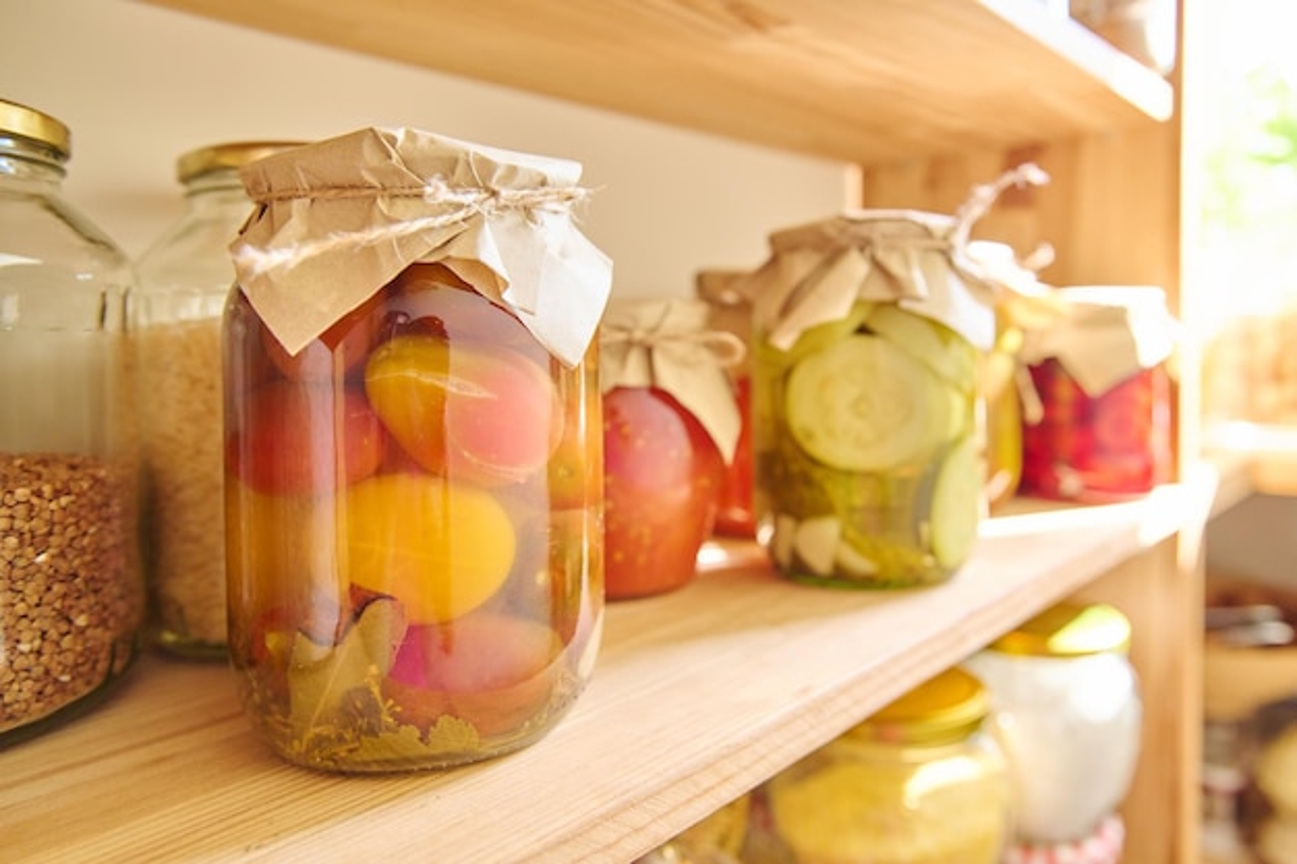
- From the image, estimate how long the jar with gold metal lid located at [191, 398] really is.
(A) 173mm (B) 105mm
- A
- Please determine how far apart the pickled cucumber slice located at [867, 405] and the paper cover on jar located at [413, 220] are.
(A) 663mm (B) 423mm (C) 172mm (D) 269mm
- D
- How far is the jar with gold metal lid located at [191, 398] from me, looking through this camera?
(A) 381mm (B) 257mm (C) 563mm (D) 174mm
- C
